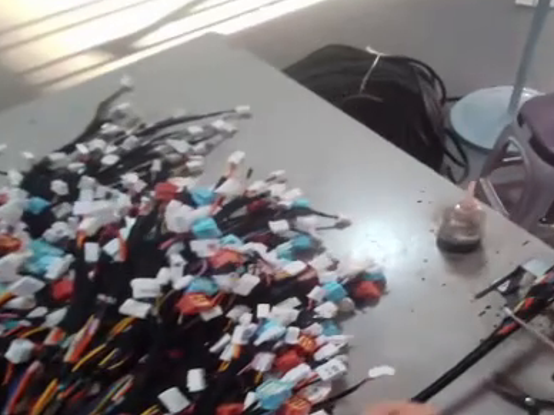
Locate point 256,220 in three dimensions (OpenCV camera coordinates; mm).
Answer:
(-26, 26, 667)

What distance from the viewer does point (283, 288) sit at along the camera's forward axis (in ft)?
1.815

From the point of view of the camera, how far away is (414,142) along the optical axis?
158.6 centimetres

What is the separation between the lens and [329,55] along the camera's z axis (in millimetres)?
1910

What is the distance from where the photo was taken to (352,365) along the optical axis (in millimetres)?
537

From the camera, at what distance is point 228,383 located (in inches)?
19.09

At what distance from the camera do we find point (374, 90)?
1709 millimetres

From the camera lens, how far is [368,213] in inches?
27.87

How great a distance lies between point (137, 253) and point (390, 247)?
0.329m

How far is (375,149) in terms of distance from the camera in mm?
780

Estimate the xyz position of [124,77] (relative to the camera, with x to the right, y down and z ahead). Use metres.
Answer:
(-0.260, -0.297, 1.038)

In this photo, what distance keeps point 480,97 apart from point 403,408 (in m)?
1.585

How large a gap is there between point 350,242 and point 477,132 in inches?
46.14

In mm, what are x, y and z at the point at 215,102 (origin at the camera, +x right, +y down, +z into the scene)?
(-95, -231, 940)

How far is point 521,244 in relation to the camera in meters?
0.584
